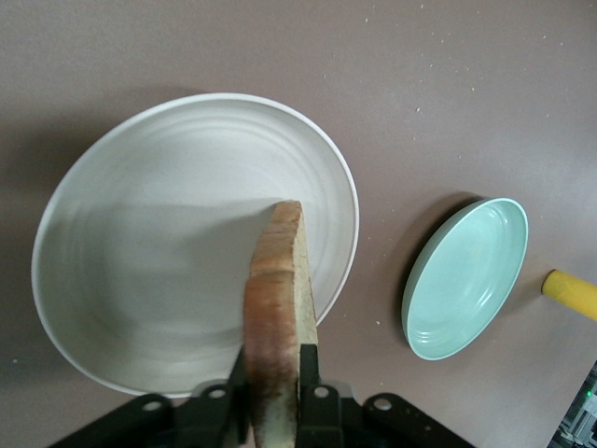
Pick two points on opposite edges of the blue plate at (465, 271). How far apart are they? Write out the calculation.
Real size: about 19.4 cm
Opposite edges: (416, 353), (509, 199)
Size in the image = sqrt((509 - 416)^2 + (353 - 199)^2) = 180 px
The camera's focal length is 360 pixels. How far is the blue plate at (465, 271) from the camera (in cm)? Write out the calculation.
Depth = focal length * real size / size in the image = 360 * 19.4 / 180 = 38.8 cm
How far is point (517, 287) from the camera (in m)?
0.535
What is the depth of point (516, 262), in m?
0.447
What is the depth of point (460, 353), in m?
0.514
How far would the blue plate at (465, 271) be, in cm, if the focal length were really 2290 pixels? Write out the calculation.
Depth = focal length * real size / size in the image = 2290 * 19.4 / 180 = 246.8 cm
